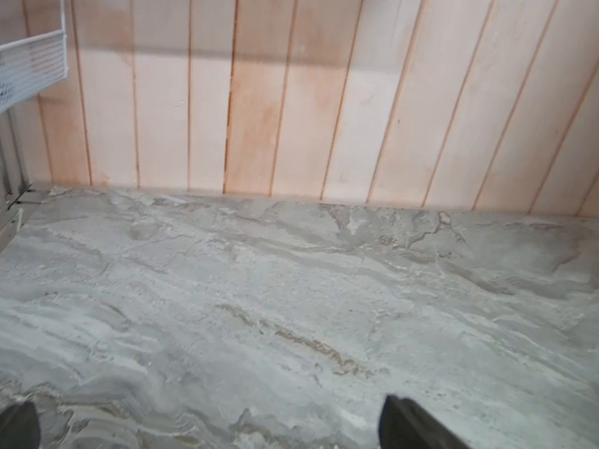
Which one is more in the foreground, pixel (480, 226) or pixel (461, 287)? pixel (461, 287)
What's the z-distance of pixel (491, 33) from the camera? roughly 46.8 centimetres
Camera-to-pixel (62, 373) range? roughly 21.7 centimetres
